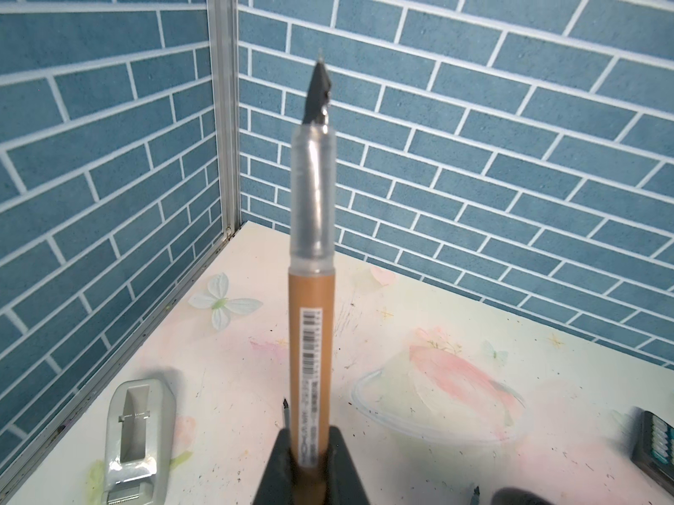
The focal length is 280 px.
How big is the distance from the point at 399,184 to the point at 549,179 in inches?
8.38

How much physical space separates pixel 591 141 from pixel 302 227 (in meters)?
0.522

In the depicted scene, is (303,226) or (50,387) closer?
(303,226)

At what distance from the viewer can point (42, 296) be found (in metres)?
0.268

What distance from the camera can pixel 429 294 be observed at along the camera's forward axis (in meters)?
0.585

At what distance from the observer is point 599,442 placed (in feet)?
1.434

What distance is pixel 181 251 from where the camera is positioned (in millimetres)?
501

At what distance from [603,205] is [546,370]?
26.0 cm

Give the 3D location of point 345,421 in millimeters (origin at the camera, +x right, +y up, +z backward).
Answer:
(10, -211, -364)

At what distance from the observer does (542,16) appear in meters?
0.382

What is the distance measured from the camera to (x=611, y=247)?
19.71 inches

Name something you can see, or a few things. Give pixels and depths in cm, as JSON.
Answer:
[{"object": "tape dispenser", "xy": [137, 436], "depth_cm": 26.2}]

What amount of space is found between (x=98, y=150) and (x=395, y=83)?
15.67 inches

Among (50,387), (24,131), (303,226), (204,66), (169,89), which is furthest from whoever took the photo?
(204,66)

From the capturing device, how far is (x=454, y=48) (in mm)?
413

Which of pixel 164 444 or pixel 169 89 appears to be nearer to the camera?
pixel 164 444

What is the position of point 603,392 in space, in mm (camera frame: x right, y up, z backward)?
(442, -221, -508)

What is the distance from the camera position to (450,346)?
0.501 m
